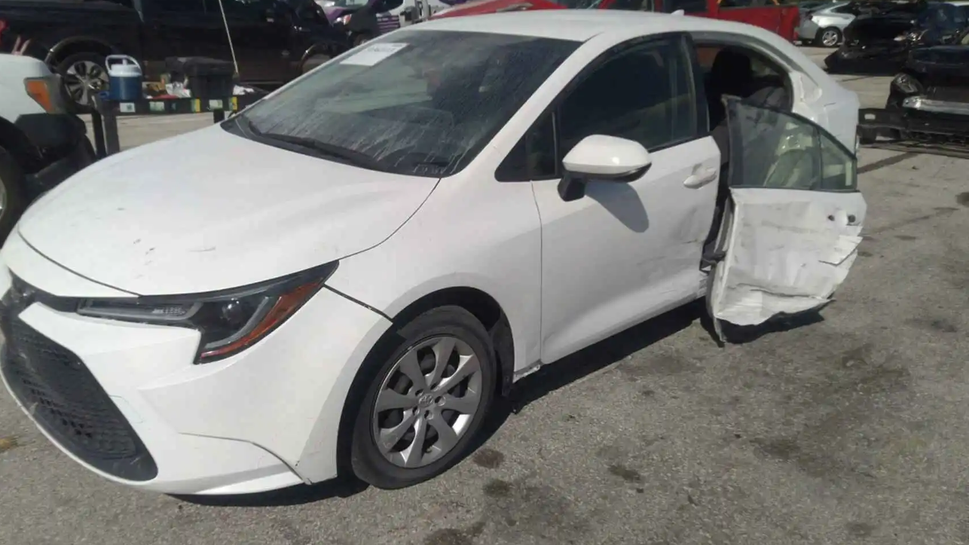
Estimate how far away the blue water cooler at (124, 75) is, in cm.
602.0
